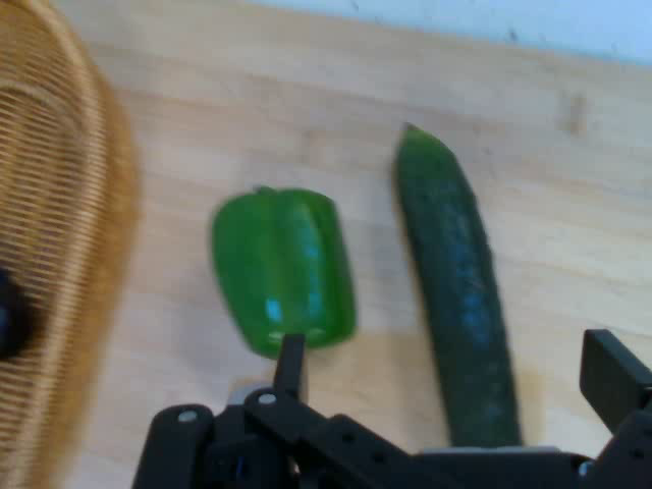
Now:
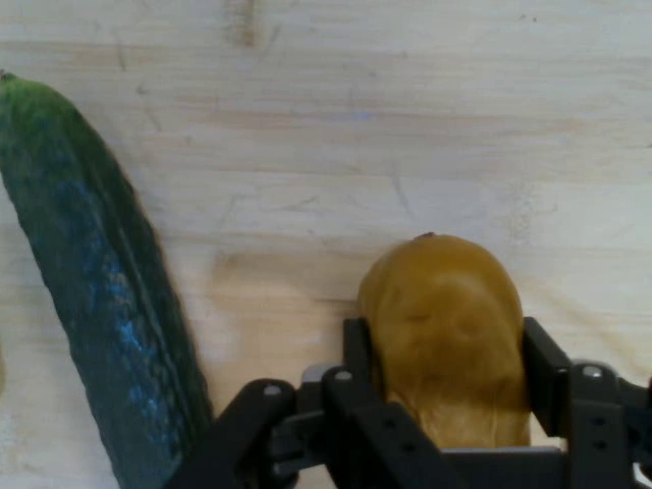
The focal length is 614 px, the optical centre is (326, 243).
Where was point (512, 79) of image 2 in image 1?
out of view
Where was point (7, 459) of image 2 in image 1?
[345, 386]
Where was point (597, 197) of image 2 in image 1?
out of view
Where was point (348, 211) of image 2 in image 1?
[634, 264]
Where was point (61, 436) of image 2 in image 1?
[386, 378]
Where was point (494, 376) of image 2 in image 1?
out of view
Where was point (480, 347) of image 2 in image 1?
out of view
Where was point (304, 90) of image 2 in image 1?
[614, 171]
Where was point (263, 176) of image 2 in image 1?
[571, 226]
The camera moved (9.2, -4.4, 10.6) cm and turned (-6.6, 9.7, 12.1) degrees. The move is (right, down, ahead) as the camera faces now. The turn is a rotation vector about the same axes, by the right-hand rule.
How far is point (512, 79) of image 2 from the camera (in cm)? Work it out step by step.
Same point in image 1: out of view, so can't triangulate
Depth ~ 23.7 cm
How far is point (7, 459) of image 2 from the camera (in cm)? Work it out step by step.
Same point in image 1: (345, 386)
Lens distortion: small
Without the rotation = (345, 386) rotated by (6.6, -9.7, -12.1) degrees = (264, 318)
Shift in x = 264 - 7 = 257 px
Pixels from centre = 264 - 326 = -62 px
Depth = (focal length * move right - pixels from centre * move ahead) / shift = (614 * 9.2 - (-62) * 10.6) / 257 = (5648.8 - (-657.2)) / 257 = 6306 / 257 = 24.5 cm
